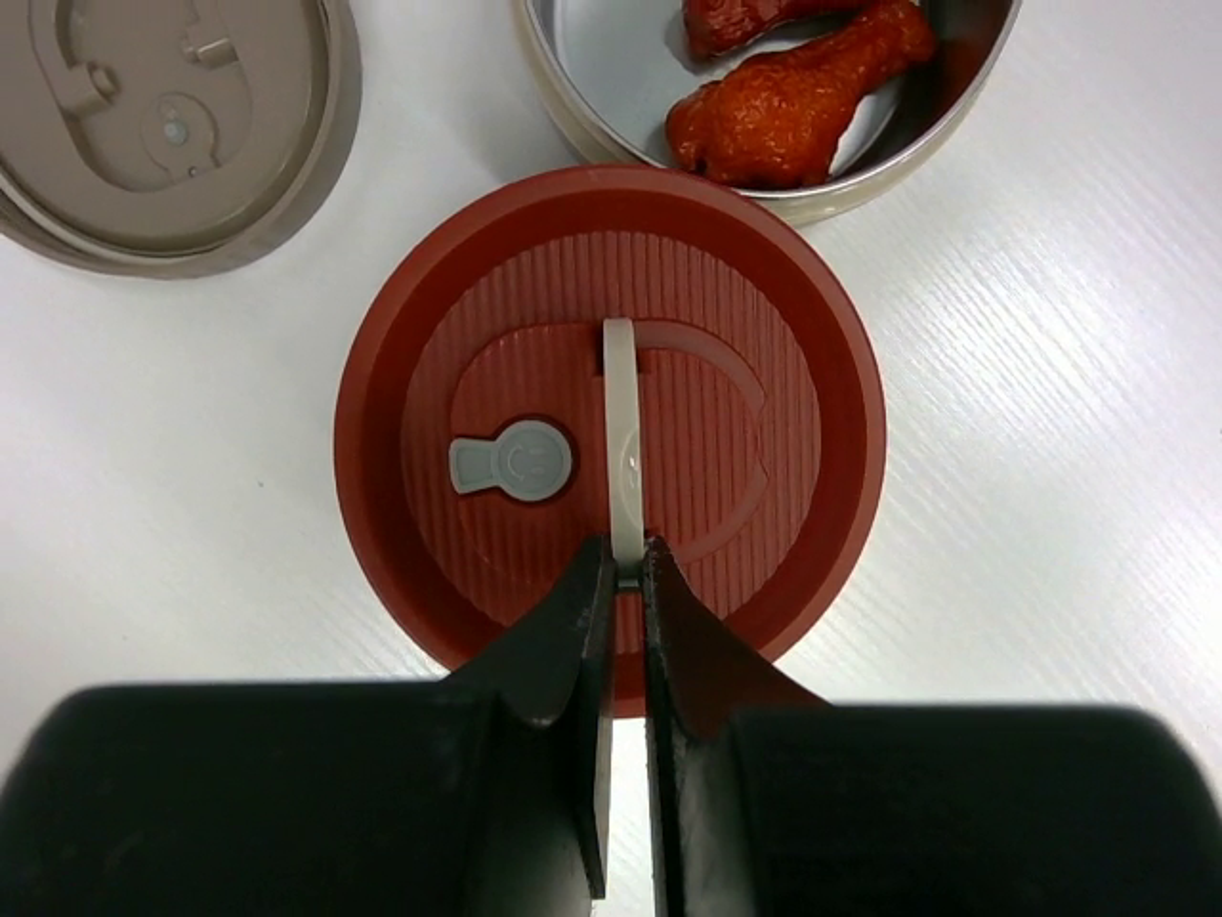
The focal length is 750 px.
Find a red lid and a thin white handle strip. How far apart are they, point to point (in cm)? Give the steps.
Red lid: at (482, 335), depth ≈ 15.0 cm
Thin white handle strip: at (625, 488), depth ≈ 13.8 cm
Difference across the image ≈ 4.2 cm
Depth difference = 15.0 - 13.8 = 1.2 cm
Total distance = √(difference across the image² + depth difference²) = √(4.2² + 1.2²) = 4.4 cm
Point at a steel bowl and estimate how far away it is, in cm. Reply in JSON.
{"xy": [613, 67], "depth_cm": 20.2}
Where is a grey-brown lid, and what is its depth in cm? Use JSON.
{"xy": [176, 134], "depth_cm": 20.1}
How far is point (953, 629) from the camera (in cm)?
23.3
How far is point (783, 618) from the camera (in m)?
0.15
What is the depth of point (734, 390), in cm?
15.3
